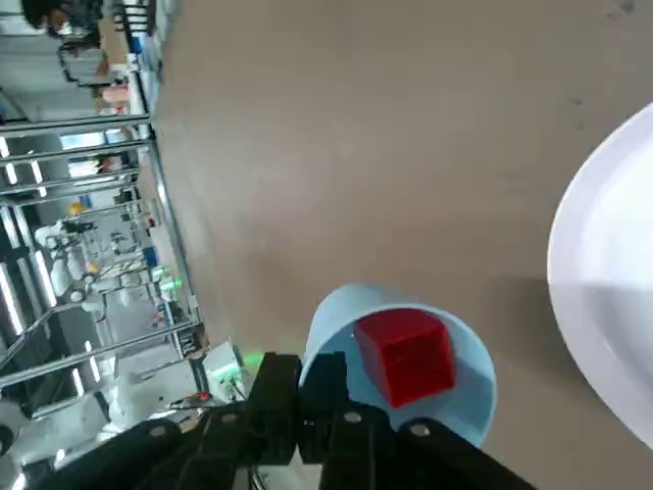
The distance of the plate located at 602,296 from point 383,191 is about 8.0in.
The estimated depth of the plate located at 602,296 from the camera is 8.0in.
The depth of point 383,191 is 14.5in.
